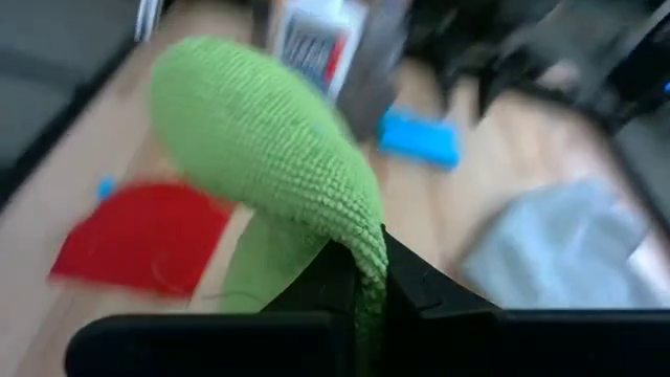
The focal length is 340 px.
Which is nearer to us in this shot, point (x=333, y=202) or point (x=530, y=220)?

point (x=333, y=202)

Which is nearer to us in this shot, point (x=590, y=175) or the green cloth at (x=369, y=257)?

green cloth at (x=369, y=257)

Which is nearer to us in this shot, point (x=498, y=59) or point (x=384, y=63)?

point (x=384, y=63)

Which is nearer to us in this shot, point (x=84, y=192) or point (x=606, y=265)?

point (x=84, y=192)

